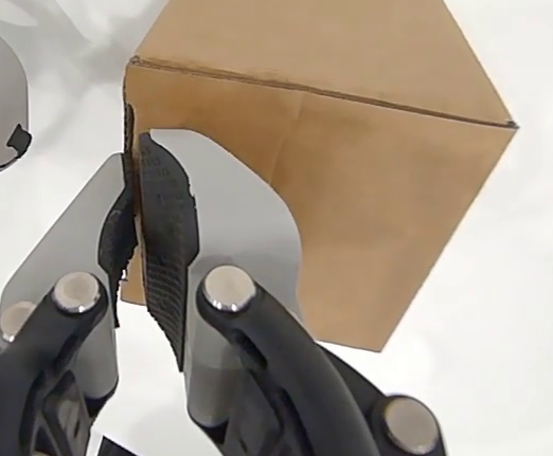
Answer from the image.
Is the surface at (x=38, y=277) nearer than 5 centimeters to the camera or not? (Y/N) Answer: N
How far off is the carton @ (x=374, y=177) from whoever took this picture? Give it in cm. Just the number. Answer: 12.8
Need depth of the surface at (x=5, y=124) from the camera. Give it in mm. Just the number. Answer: 133
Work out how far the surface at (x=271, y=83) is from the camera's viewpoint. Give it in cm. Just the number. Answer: 11.3
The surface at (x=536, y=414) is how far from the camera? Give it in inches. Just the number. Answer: 12.3
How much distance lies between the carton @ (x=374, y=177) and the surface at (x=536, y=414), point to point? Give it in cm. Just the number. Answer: 24.7
